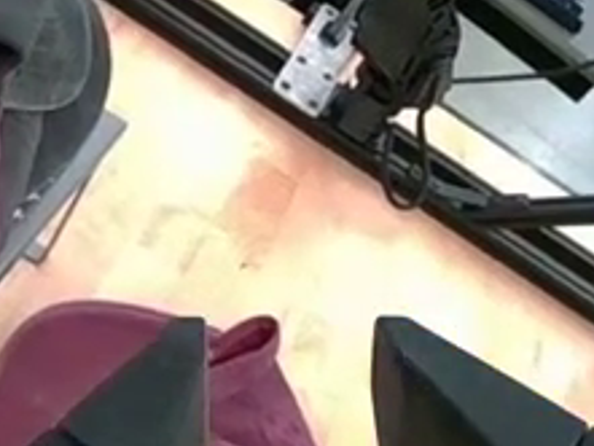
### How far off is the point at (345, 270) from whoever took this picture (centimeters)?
Around 72.2cm.

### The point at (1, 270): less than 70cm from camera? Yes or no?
Yes

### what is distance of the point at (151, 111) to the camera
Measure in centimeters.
The depth is 72.1cm.

